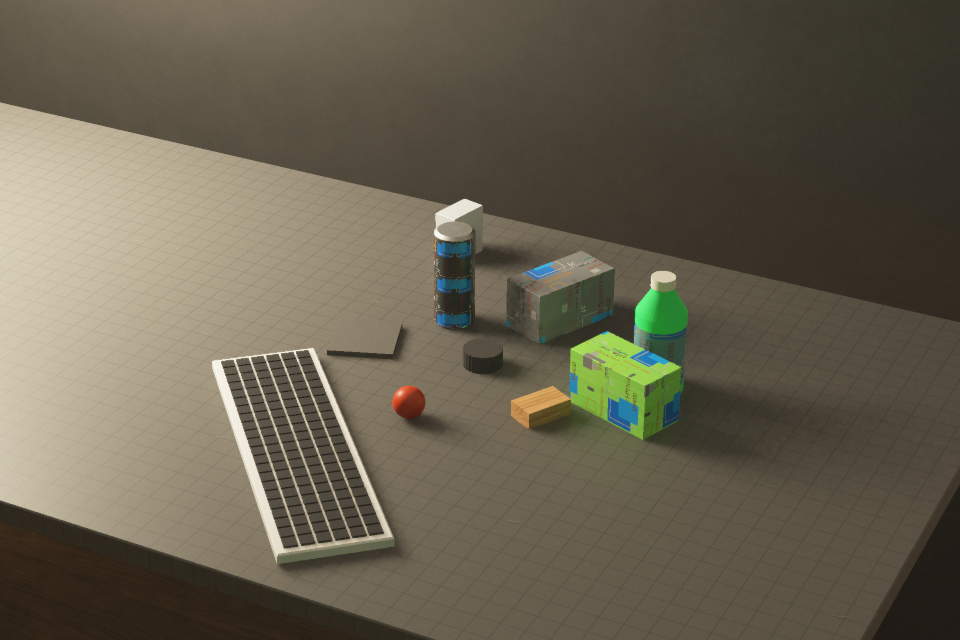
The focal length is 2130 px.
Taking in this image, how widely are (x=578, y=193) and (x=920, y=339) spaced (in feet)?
2.180

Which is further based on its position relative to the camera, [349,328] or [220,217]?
[220,217]

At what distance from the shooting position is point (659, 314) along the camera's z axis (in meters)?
2.563

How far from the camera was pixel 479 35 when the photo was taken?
3.178 meters

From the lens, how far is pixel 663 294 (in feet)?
8.410

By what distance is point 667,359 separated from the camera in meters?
2.587

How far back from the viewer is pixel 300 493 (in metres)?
2.397

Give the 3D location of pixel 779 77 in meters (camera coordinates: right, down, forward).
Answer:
(0.419, -0.339, 2.982)

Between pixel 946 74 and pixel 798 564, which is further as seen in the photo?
pixel 946 74

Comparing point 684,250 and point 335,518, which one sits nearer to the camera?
point 335,518

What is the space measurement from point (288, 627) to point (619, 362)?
1383 mm

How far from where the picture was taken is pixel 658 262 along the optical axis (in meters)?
2.934

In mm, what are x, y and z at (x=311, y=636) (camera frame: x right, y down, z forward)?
(-293, 551, 3713)

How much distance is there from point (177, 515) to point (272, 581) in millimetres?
170

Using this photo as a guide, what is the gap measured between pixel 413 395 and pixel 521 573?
0.337m

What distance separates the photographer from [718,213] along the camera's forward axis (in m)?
3.122

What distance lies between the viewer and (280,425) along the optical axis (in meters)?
2.523
